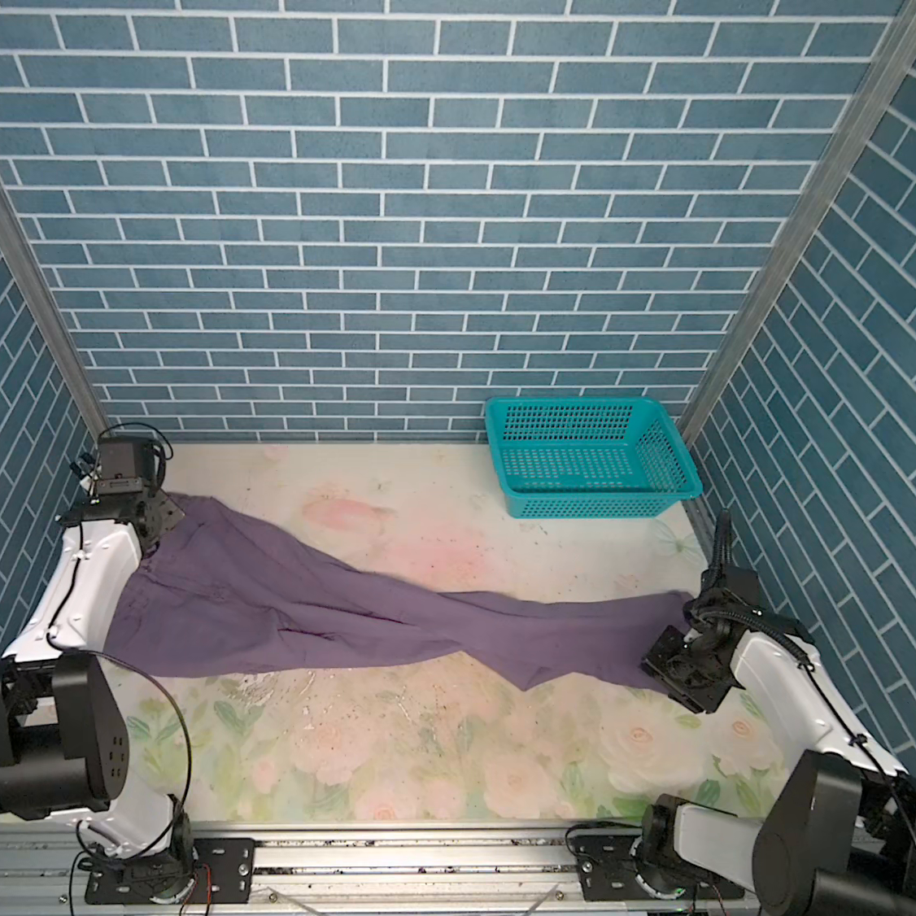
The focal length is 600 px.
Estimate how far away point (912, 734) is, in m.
0.742
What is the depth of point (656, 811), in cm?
68.7
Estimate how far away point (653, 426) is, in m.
1.170
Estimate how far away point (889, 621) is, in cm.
76.7
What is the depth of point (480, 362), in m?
1.113
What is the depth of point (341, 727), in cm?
87.4
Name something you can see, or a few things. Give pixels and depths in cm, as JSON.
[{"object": "teal plastic basket", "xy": [571, 456], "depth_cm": 121.7}]
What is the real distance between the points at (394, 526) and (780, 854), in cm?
75.4
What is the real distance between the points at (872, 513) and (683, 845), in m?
0.506
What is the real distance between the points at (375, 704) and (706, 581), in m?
0.480
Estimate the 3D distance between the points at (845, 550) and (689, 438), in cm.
44.0
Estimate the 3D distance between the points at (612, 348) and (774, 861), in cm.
86.3
